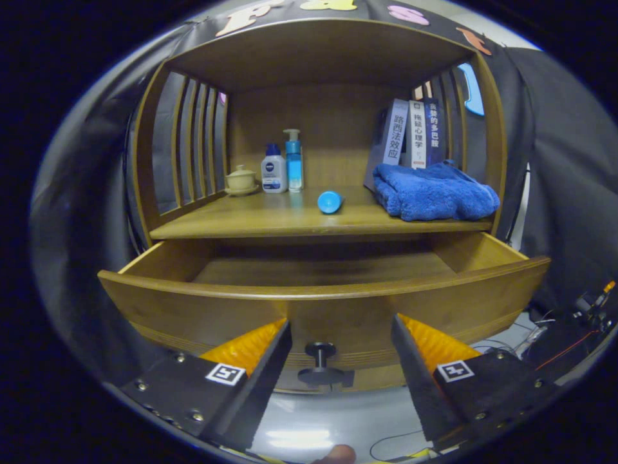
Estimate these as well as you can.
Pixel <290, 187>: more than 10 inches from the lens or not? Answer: Yes
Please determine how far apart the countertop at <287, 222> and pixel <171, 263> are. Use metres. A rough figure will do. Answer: 0.21 metres
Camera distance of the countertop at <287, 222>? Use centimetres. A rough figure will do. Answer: 27 centimetres
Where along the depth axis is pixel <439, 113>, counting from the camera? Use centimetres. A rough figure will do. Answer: 32 centimetres
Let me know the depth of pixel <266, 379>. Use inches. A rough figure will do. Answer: 3 inches
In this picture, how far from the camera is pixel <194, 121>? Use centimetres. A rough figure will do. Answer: 35 centimetres
